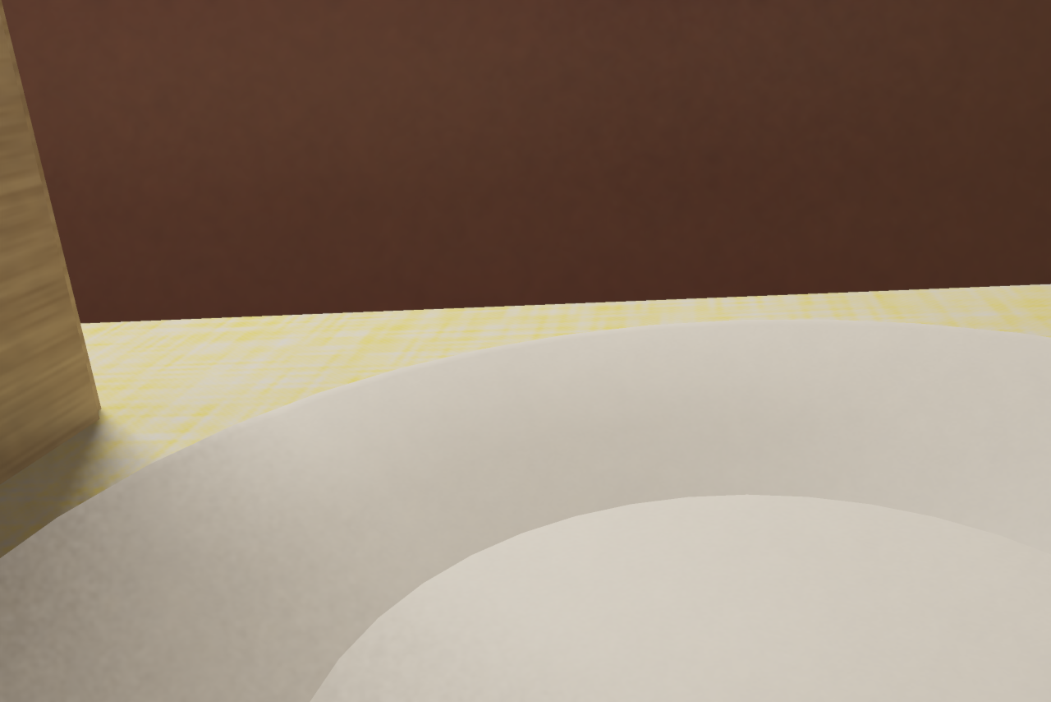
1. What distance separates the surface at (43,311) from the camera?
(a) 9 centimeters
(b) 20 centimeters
b
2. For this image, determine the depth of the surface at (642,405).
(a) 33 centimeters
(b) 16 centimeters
b
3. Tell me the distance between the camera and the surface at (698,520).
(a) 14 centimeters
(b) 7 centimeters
a
